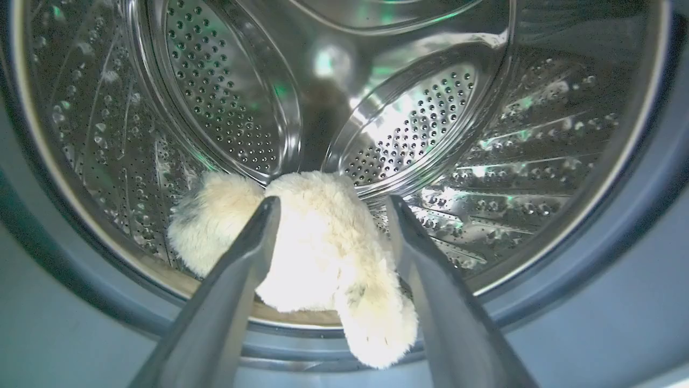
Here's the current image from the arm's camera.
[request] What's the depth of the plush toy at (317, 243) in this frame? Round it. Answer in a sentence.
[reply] In camera coordinates, the plush toy at (317, 243) has a depth of 18 cm.
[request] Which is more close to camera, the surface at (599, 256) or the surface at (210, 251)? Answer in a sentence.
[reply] In the depth comparison of the surface at (599, 256) and the surface at (210, 251), the closer one is the surface at (599, 256).
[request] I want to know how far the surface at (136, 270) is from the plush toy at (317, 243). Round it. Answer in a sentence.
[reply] Between the surface at (136, 270) and the plush toy at (317, 243), the distance is 12 cm.
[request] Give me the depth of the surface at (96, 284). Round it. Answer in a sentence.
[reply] From where the picture was taken, the surface at (96, 284) is about 15 cm away.
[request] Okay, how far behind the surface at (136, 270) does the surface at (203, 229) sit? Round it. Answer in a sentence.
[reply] The depth gap between the surface at (136, 270) and the farther surface at (203, 229) is 3 cm.
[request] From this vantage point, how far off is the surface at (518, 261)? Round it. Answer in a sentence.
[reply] The surface at (518, 261) sits 19 cm from the camera.
